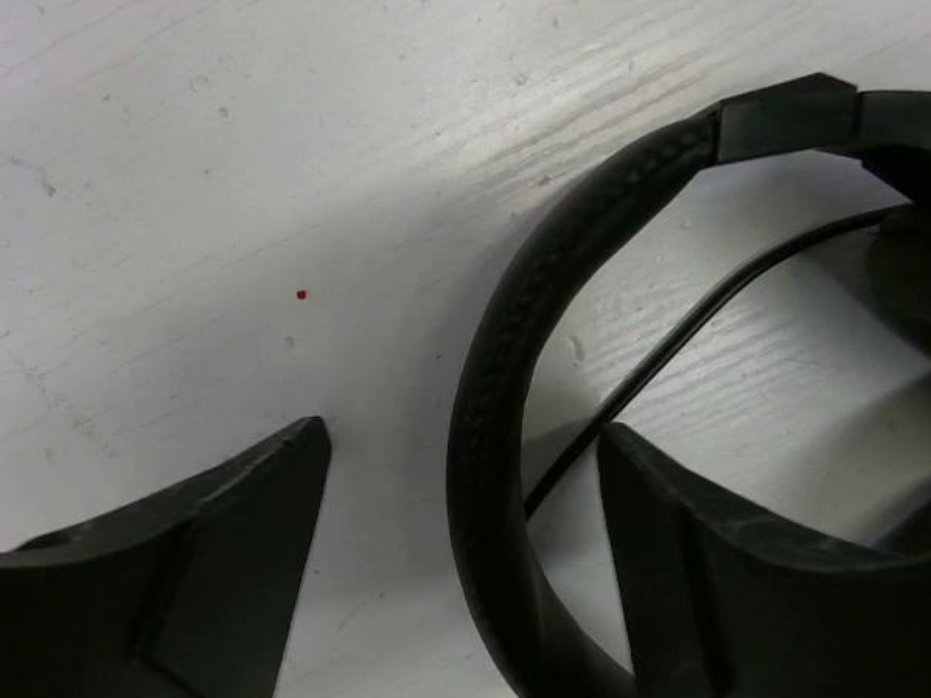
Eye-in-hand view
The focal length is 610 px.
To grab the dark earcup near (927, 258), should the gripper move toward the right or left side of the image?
Right.

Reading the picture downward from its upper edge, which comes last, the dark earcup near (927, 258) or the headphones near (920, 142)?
The dark earcup.

